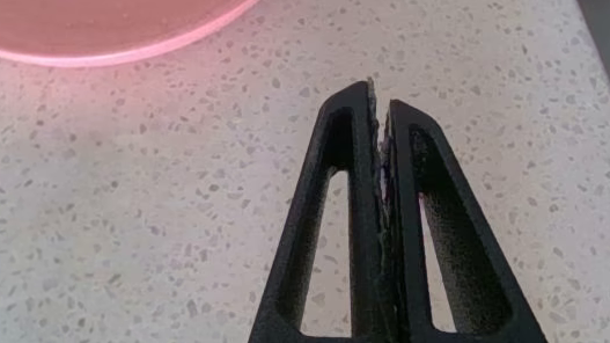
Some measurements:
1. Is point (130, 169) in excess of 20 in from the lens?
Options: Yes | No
No
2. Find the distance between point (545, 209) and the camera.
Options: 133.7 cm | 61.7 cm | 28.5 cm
28.5 cm
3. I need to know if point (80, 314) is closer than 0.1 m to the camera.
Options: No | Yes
No
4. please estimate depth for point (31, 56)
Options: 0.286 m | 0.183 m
0.286 m
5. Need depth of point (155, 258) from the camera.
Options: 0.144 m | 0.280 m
0.280 m
